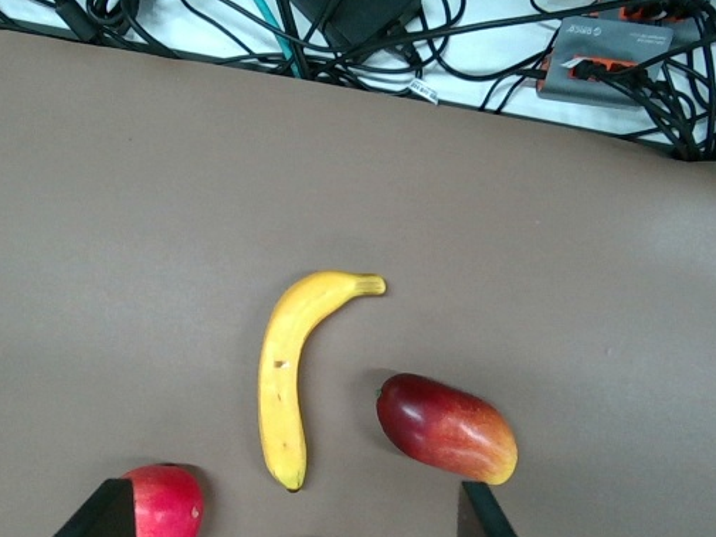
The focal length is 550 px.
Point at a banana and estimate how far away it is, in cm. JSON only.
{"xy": [289, 374], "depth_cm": 44.7}
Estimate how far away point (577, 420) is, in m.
0.472
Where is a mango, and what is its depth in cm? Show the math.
Position in the image: (447, 427)
Opposite edges: (377, 402), (518, 456)
Span in pixels = sqrt((518 - 377)^2 + (456 - 402)^2) = 151 px
True span: about 11.8 cm
Distance from the camera = focal length * true span / span in pixels = 550 * 11.8 / 151 = 43.0 cm
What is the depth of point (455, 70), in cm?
50.7
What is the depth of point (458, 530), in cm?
15.1
